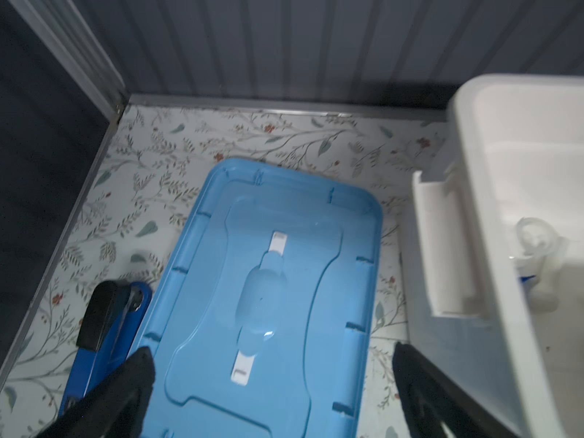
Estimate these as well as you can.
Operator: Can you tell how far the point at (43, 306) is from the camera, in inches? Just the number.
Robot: 11.3
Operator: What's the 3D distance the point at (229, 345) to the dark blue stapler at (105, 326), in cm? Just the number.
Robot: 12.8
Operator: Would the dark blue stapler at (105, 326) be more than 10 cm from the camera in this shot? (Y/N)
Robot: Y
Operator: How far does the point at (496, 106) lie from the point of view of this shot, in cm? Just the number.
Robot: 19.6
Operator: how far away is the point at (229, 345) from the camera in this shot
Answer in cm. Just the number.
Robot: 27.5
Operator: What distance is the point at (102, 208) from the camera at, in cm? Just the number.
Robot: 33.9
